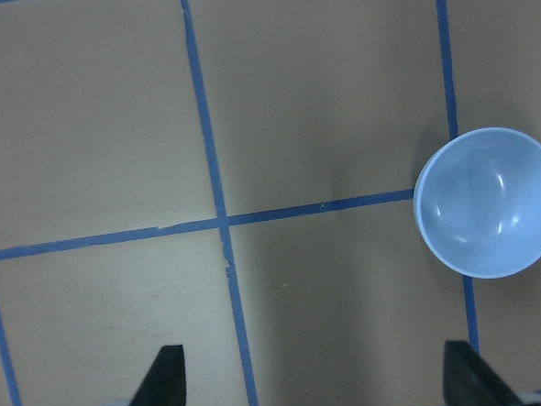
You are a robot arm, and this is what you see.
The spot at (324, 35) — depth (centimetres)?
The spot at (324, 35) sits about 40.7 centimetres away.
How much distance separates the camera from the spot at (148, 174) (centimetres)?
Depth: 41.9 centimetres.
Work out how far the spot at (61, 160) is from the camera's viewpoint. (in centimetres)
The camera is 41.6 centimetres from the spot at (61, 160).
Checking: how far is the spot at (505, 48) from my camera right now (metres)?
0.413 metres from the camera.
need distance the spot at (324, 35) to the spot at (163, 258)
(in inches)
Estimated: 10.6 inches.
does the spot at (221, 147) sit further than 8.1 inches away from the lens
yes
